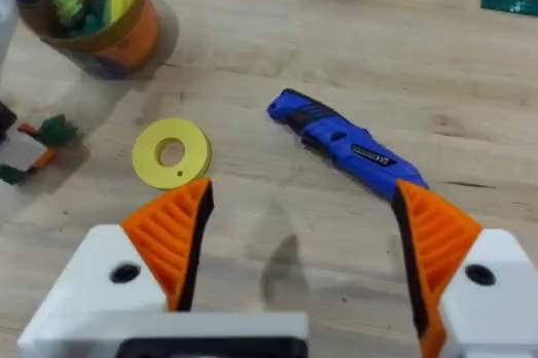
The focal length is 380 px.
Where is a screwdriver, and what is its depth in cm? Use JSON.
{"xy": [345, 147], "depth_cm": 41.8}
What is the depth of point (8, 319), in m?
0.411
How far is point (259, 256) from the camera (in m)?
0.425
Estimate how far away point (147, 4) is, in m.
0.442
